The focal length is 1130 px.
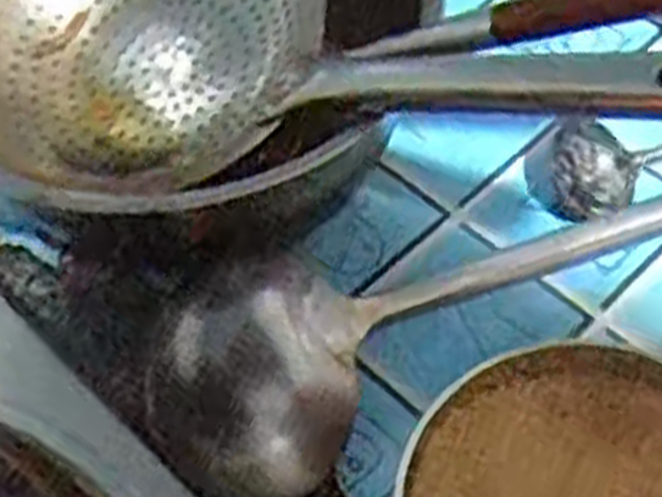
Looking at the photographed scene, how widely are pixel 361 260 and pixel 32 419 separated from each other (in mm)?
183

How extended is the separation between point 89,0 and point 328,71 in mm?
184

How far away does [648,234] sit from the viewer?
22.41 inches

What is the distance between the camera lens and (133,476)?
21.39 inches

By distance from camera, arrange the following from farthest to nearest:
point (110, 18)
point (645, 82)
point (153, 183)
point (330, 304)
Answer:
point (110, 18)
point (153, 183)
point (330, 304)
point (645, 82)

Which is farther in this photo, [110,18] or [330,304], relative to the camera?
[110,18]

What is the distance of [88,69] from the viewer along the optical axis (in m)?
0.650

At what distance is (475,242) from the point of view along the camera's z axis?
61.1cm

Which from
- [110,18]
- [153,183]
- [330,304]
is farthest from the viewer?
[110,18]

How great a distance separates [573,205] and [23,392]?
296 millimetres

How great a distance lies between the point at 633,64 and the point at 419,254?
25.0 centimetres

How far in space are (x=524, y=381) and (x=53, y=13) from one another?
1.156ft

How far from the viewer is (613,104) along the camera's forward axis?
400 millimetres

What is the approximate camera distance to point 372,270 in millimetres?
610

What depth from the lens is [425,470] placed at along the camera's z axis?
1.527ft

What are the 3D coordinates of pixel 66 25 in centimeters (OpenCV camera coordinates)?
(-15.1, -12.9, 66.0)

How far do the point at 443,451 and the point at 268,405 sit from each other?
91 mm

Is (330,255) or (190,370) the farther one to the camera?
(330,255)

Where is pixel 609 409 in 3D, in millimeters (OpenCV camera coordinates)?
(118, 68, 474)

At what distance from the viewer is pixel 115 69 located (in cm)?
64.9

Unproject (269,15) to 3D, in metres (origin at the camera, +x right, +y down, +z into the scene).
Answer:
(-0.033, -0.127, 0.617)

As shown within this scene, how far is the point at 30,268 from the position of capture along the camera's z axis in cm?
61.7

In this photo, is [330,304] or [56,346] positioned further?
[56,346]
